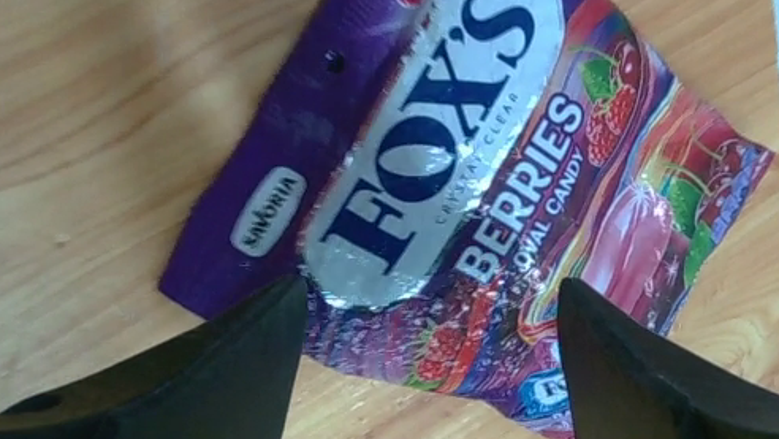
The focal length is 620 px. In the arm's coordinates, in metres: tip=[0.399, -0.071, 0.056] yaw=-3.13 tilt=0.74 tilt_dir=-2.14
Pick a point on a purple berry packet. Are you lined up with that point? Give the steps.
Purple berry packet: pixel (469, 137)
Going straight down, the gripper lands at: (414, 279)
Error right in the image: about 0.014 m
Error up in the image: about 0.036 m
Image right, in the arm's axes = (cos(yaw), sin(yaw)) = (cos(-3.13), sin(-3.13)) = (-1.000, -0.012)
Image up, in the arm's axes = (-sin(yaw), cos(yaw)) = (0.012, -1.000)
Move = error right * image right + error up * image up = 0.014 * (-1.000, -0.012) + 0.036 * (0.012, -1.000) = (-0.014, -0.036) m
New position = tip + move = (0.399, -0.071) + (-0.014, -0.036) = (0.385, -0.107) m
Length of the move = sqrt((-0.014)^2 + (-0.036)^2) = 0.039 m
Lined up (within 0.02 m)? 0.039 >= 0.02, so no
